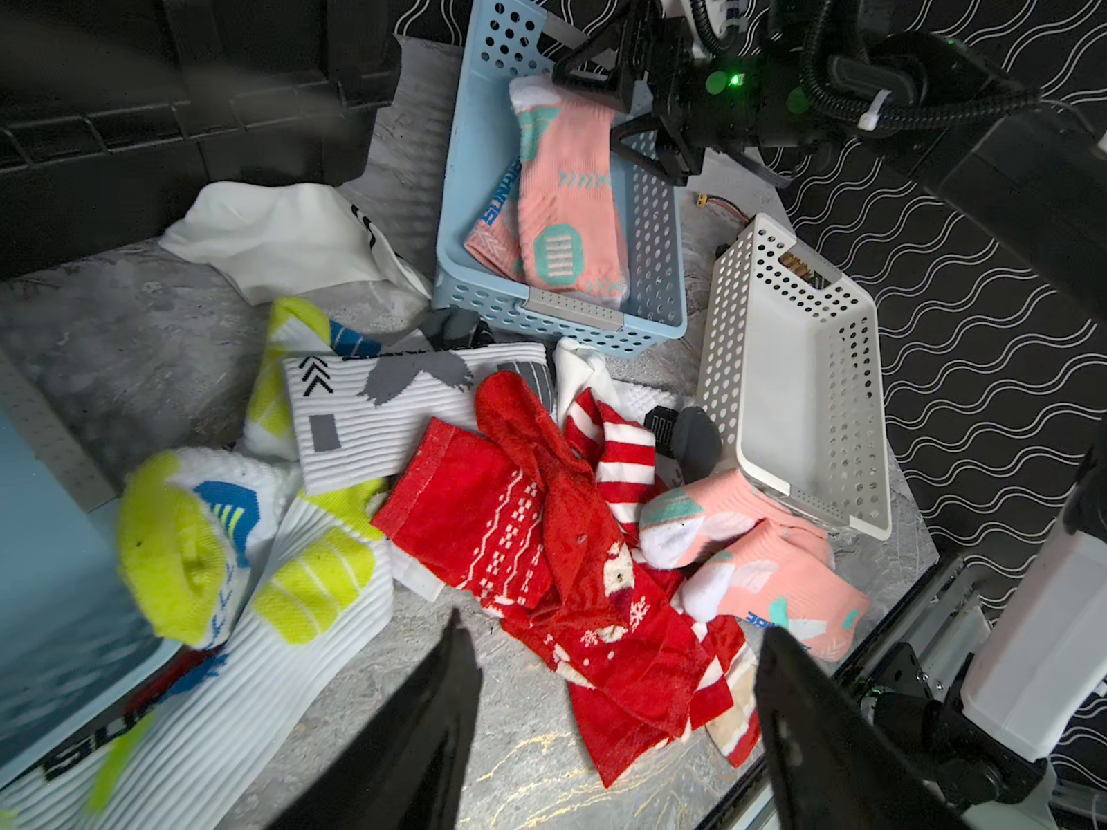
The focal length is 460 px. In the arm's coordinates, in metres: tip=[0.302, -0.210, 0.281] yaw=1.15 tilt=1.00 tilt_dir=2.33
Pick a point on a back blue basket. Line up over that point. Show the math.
Back blue basket: at (535, 312)
Where the gripper would land: (411, 628)
Gap right in the picture ≈ 0.048 m
Gap up in the picture ≈ 0.213 m
Picture right, in the arm's axes = (cos(yaw), sin(yaw)) = (cos(1.15), sin(1.15)) = (0.408, 0.913)
Picture up, in the arm's axes = (-sin(yaw), cos(yaw)) = (-0.913, 0.408)
Move = gap right · picture right + gap up · picture up = 0.048 · (0.408, 0.913) + 0.213 · (-0.913, 0.408) = (-0.175, 0.131) m
Target = tip + move = (0.302, -0.210) + (-0.175, 0.131) = (0.127, -0.079) m
Distance to move = √((-0.175)² + 0.131²) = 0.219 m
Lined up before moving (within 0.02 m)? 0.219 ≥ 0.02, so no
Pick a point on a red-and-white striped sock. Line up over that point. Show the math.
Red-and-white striped sock: at (614, 442)
Where the gripper would land: (411, 628)
Gap right in the picture ≈ 0.118 m
Gap up in the picture ≈ 0.123 m
Picture right, in the arm's axes = (cos(yaw), sin(yaw)) = (cos(1.15), sin(1.15)) = (0.408, 0.913)
Picture up, in the arm's axes = (-sin(yaw), cos(yaw)) = (-0.913, 0.408)
Move = gap right · picture right + gap up · picture up = 0.118 · (0.408, 0.913) + 0.123 · (-0.913, 0.408) = (-0.064, 0.158) m
Target = tip + move = (0.302, -0.210) + (-0.064, 0.158) = (0.238, -0.052) m
Distance to move = √((-0.064)² + 0.158²) = 0.170 m
Lined up before moving (within 0.02 m)? 0.170 ≥ 0.02, so no
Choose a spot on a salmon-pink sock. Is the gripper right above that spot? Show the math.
Salmon-pink sock: at (701, 514)
Where the gripper would land: (411, 628)
Gap right in the picture ≈ 0.185 m
Gap up in the picture ≈ 0.073 m
Picture right, in the arm's axes = (cos(yaw), sin(yaw)) = (cos(1.15), sin(1.15)) = (0.408, 0.913)
Picture up, in the arm's axes = (-sin(yaw), cos(yaw)) = (-0.913, 0.408)
Move = gap right · picture right + gap up · picture up = 0.185 · (0.408, 0.913) + 0.073 · (-0.913, 0.408) = (0.009, 0.199) m
Target = tip + move = (0.302, -0.210) + (0.009, 0.199) = (0.311, -0.011) m
Distance to move = √(0.009² + 0.199²) = 0.199 m
Lined up (within 0.02 m)? 0.199 ≥ 0.02, so no
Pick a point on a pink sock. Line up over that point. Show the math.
Pink sock: at (568, 205)
Where the gripper would land: (411, 628)
Gap right in the picture ≈ 0.066 m
Gap up in the picture ≈ 0.315 m
Picture right, in the arm's axes = (cos(yaw), sin(yaw)) = (cos(1.15), sin(1.15)) = (0.408, 0.913)
Picture up, in the arm's axes = (-sin(yaw), cos(yaw)) = (-0.913, 0.408)
Move = gap right · picture right + gap up · picture up = 0.066 · (0.408, 0.913) + 0.315 · (-0.913, 0.408) = (-0.261, 0.189) m
Target = tip + move = (0.302, -0.210) + (-0.261, 0.189) = (0.041, -0.021) m
Distance to move = √((-0.261)² + 0.189²) = 0.322 m
Lined up before moving (within 0.02 m)? 0.322 ≥ 0.02, so no
